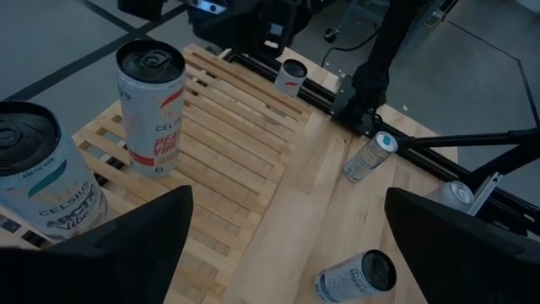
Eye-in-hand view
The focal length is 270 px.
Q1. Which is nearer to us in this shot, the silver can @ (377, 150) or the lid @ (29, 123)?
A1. the lid

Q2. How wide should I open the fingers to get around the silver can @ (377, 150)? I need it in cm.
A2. approx. 4.8 centimeters

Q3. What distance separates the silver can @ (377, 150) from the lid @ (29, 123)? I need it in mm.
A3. approx. 545 millimeters

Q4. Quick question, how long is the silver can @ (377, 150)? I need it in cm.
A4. approx. 13.9 centimeters

